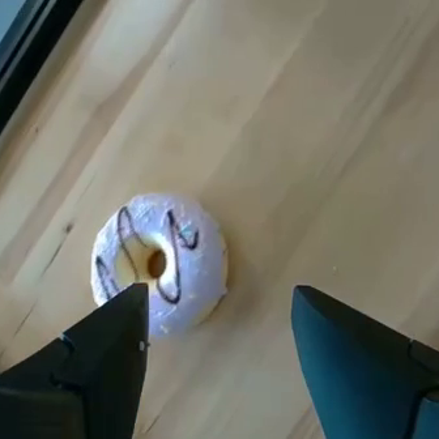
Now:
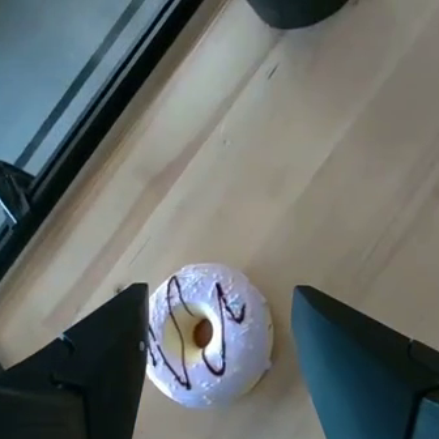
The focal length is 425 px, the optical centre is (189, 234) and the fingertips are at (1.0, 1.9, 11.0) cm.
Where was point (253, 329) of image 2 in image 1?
[207, 254]
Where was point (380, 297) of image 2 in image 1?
[331, 217]
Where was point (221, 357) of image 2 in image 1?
[176, 285]
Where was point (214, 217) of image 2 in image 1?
[165, 144]
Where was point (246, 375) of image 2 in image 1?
[202, 301]
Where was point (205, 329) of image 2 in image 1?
[160, 260]
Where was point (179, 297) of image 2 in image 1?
[130, 228]
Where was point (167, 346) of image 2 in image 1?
[121, 279]
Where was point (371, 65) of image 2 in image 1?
out of view
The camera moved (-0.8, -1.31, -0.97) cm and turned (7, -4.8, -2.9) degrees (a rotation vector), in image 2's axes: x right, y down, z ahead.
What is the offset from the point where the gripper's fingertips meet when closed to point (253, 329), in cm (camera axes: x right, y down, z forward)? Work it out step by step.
Match in image 1: (207, 254)
Lens distortion: small
With the camera's turn undone = (207, 254) rotated by (-7, 4.8, 2.9) degrees = (241, 309)
Parallax in y = 309 - 329 = -20 px
Pixels from centre = 309 - 234 = 75 px
Depth = (focal length · move down - pixels from centre · move ahead) / parallax = (425 · (-1.31) - 75 · (-0.97)) / (-20) = (-556.75 - (-72.75)) / (-20) = -484 / (-20) = 24.2 cm
Right of the camera = (x - centre x) · depth / focal length = (253 - 189) · 24.2 / 425 = 3.6 cm
Down from the camera = (y - centre y) · depth / focal length = (329 - 234) · 24.2 / 425 = 5.4 cm
Offset = (right, down, depth) - fingertips = (3.6, 5.4, 24.2) - (1.0, 1.9, 11.0) = (2.6, 3.5, 13.2) cm
Would closing now pinch that exact spot? no
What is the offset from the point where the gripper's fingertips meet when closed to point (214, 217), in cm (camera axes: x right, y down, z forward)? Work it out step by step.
Match in image 1: (165, 144)
Lens distortion: small
With the camera's turn undone = (165, 144) rotated by (-7, 4.8, 2.9) degrees = (204, 197)
Parallax in y = 197 - 217 = -20 px
Pixels from centre = 197 - 234 = -37 px
Depth = (focal length · move down - pixels from centre · move ahead) / parallax = (425 · (-1.31) - (-37) · (-0.97)) / (-20) = (-556.75 - 35.89) / (-20) = -592.64 / (-20) = 29.6 cm
Right of the camera = (x - centre x) · depth / focal length = (214 - 189) · 29.6 / 425 = 1.7 cm
Down from the camera = (y - centre y) · depth / focal length = (217 - 234) · 29.6 / 425 = -1.2 cm
Offset = (right, down, depth) - fingertips = (1.7, -1.2, 29.6) - (1.0, 1.9, 11.0) = (0.7, -3.1, 18.6) cm
Would closing now pinch that exact spot? no
